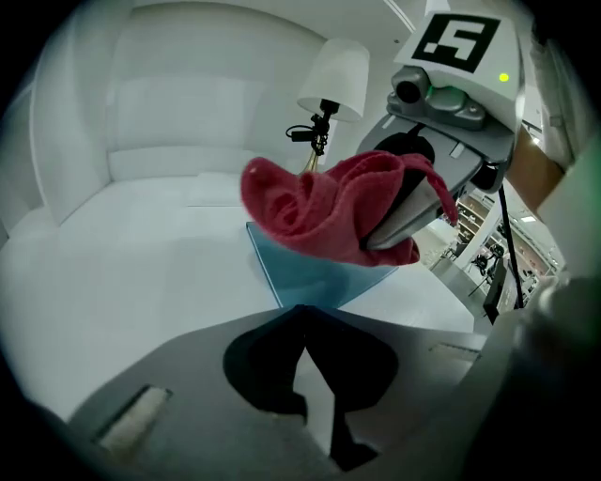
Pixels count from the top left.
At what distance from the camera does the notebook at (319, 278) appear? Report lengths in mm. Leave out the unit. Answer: 144
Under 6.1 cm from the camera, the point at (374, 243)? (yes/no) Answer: no
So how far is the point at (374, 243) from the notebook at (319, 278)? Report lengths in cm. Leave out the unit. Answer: 7.2
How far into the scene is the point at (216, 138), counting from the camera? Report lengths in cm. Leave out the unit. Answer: 29.1
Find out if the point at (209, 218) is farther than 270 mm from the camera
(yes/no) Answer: no
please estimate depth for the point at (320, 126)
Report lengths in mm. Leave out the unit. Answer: 274
